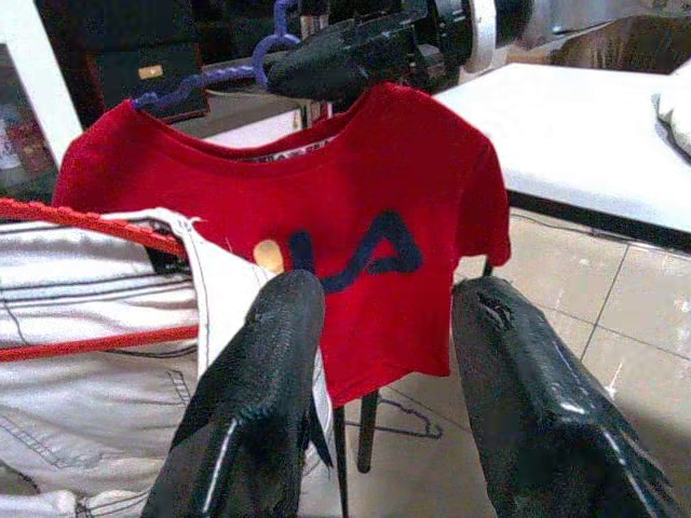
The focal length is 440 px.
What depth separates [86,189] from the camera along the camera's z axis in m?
0.33

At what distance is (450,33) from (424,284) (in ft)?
0.90

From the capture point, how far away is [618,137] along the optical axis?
1.713 feet

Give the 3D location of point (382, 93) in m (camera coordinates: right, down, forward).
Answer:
(0.026, -0.127, 0.340)

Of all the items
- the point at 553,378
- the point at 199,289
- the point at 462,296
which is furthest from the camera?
the point at 199,289

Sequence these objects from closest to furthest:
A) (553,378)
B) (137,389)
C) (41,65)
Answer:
1. (553,378)
2. (137,389)
3. (41,65)

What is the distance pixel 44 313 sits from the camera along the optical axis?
0.636 ft

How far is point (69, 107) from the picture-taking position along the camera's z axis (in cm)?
75.8

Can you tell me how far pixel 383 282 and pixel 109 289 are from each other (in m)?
0.29

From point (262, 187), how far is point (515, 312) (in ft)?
1.03

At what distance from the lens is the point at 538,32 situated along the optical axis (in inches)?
9.19

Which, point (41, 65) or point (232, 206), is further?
point (41, 65)

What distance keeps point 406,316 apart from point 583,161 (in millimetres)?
247

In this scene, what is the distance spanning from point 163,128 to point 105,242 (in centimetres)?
16.0

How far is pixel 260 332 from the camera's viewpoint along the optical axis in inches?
2.85

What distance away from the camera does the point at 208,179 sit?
13.83 inches

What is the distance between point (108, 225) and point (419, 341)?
37.5 cm

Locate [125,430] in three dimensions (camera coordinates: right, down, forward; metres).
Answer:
(-0.126, 0.097, 0.246)

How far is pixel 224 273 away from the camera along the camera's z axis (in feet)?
0.59

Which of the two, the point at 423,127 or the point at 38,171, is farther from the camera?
the point at 38,171

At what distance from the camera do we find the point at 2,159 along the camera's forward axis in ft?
2.54

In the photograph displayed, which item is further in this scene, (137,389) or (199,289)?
(137,389)

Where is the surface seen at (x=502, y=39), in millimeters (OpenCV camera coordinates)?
(81, -116, 232)
